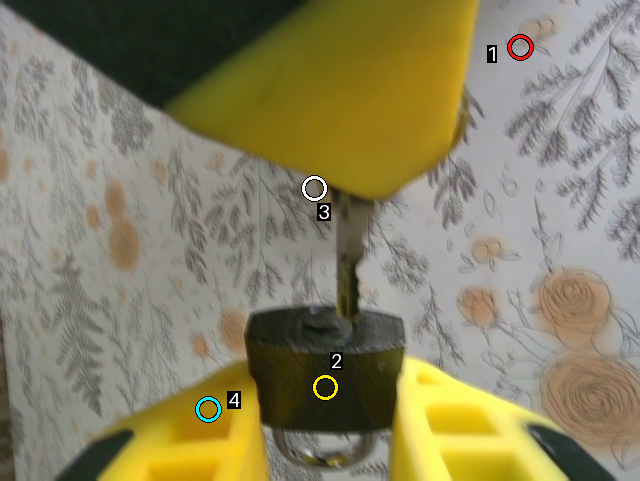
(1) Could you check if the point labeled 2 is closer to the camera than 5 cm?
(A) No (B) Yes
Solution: (A) No
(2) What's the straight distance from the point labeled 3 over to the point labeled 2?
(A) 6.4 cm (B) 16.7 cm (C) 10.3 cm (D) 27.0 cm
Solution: (B) 16.7 cm
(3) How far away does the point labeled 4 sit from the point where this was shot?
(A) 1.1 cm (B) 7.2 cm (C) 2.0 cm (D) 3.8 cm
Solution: (B) 7.2 cm
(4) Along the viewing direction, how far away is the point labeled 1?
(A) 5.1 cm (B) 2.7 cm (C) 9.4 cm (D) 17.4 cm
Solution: (D) 17.4 cm
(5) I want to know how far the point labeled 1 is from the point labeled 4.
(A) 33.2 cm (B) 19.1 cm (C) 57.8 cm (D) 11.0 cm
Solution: (B) 19.1 cm
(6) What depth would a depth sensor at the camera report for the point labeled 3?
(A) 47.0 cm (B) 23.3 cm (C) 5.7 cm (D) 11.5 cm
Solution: (B) 23.3 cm
